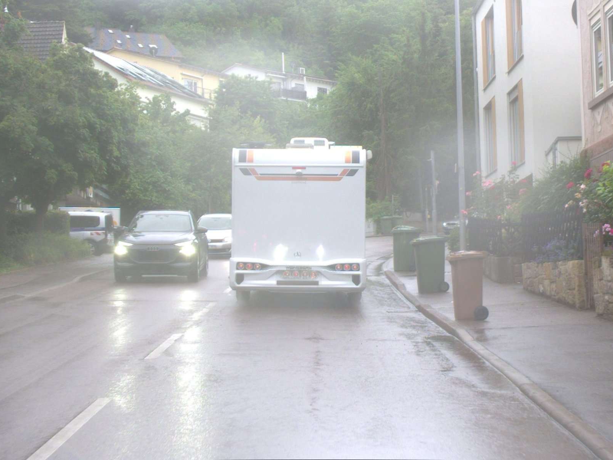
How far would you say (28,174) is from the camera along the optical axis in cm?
3360

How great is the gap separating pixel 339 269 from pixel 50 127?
1531 cm

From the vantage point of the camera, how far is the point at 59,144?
3297 cm

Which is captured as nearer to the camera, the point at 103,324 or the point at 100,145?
the point at 103,324

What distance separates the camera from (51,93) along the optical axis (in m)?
35.9

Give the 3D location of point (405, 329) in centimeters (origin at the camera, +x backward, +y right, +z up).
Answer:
(-1741, 131, -131)

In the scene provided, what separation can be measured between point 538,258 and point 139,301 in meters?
6.99

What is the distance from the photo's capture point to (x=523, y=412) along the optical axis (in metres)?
10.3

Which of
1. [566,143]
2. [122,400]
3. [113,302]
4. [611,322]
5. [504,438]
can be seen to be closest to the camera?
[504,438]

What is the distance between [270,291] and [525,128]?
20114mm

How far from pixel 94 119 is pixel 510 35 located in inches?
550

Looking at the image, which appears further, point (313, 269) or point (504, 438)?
point (313, 269)

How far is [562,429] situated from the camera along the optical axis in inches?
374

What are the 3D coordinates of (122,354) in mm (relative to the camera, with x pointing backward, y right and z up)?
(-14565, -2040, -1362)

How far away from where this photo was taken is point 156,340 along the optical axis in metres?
16.3

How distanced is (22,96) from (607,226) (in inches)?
723

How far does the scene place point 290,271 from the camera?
68.6 feet

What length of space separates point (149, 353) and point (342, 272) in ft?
21.9

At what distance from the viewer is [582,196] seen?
22719 mm

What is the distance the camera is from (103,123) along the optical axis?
1358 inches

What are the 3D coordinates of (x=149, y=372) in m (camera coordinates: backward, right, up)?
(-12.92, -1.54, -1.39)

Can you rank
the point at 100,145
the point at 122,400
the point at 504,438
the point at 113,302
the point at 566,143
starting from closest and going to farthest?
the point at 504,438 < the point at 122,400 < the point at 113,302 < the point at 566,143 < the point at 100,145

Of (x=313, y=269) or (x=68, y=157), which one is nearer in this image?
(x=313, y=269)
